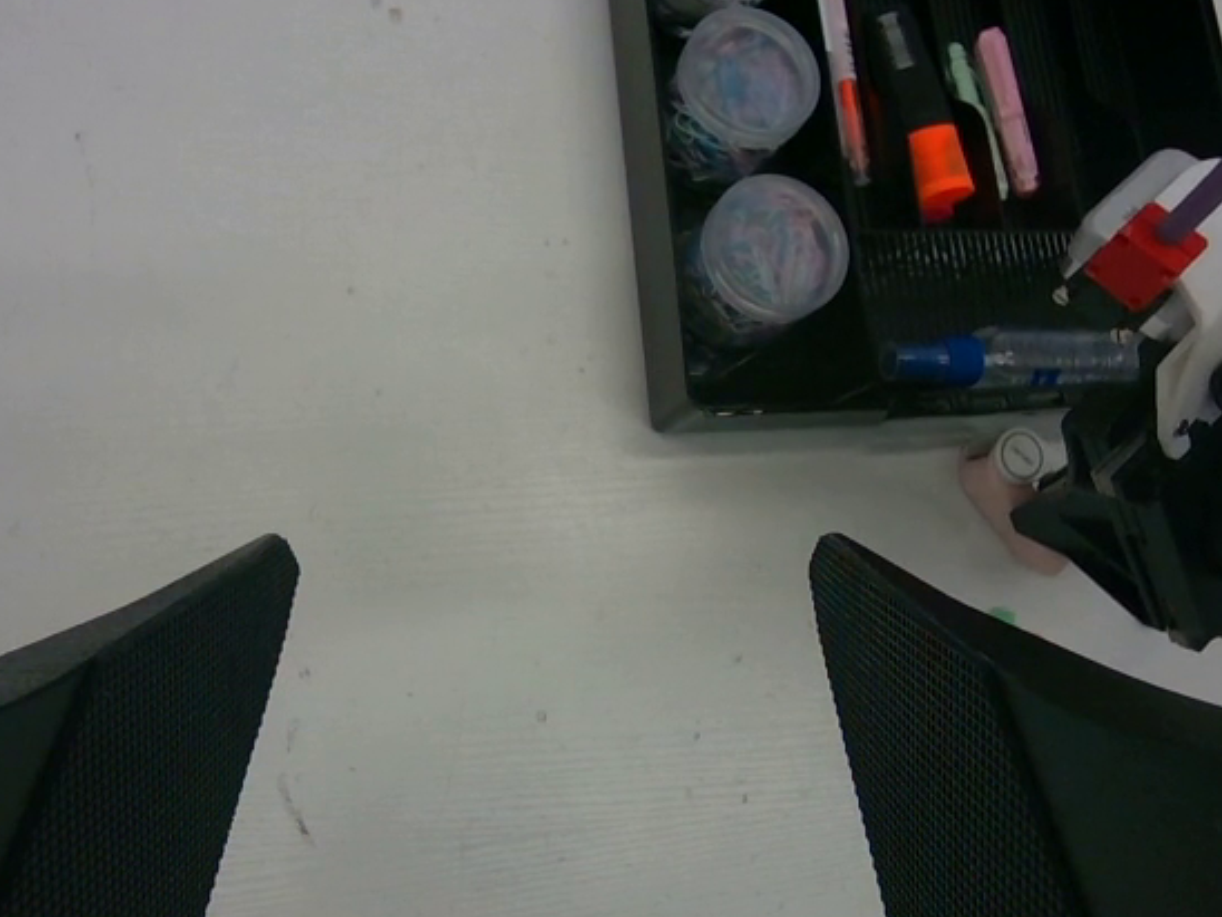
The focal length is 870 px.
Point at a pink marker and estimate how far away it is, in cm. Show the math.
Position in the image: (993, 54)
Endpoints: (987, 32), (1028, 195)
Apparent span = √((1028 − 987)² + (195 − 32)²) = 168 px
Physical span ≈ 8.5 cm
Depth = focal length × physical span / apparent span = 870 × 8.5 / 168 = 44.0 cm
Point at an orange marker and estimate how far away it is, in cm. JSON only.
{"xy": [850, 88], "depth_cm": 41.8}
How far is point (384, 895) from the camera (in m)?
0.32
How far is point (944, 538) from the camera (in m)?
0.40
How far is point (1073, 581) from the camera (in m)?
0.41
